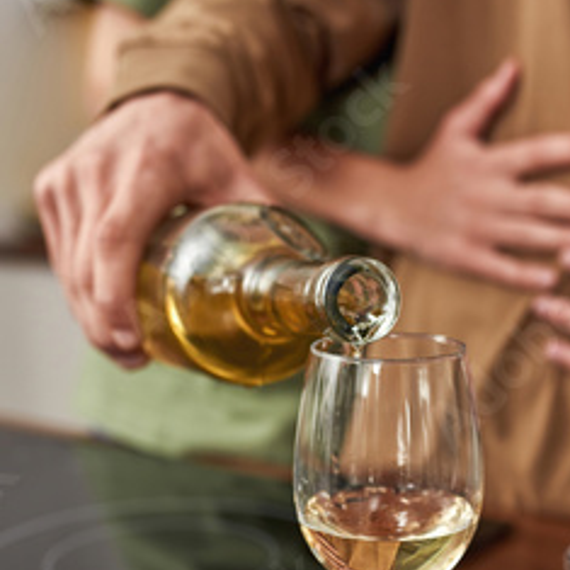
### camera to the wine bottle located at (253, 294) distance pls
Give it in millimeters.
783

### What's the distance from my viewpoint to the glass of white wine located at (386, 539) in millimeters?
693

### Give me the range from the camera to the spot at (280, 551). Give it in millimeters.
950

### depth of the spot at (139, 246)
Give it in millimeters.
847

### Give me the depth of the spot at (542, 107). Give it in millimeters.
1099

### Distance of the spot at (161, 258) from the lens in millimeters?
837

